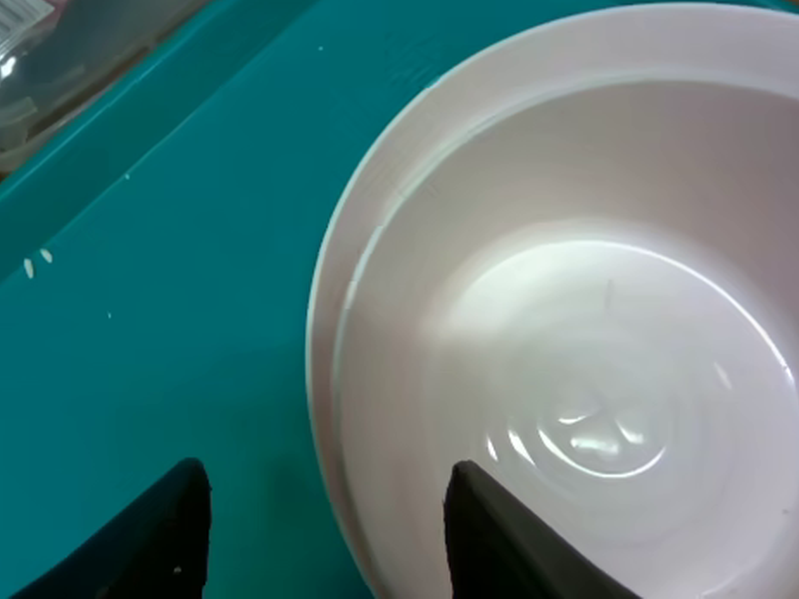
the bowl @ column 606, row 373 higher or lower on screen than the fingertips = higher
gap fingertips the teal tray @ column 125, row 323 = 9.0 centimetres
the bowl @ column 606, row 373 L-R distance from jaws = right 7.1 centimetres
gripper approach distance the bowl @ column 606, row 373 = 4.7 centimetres
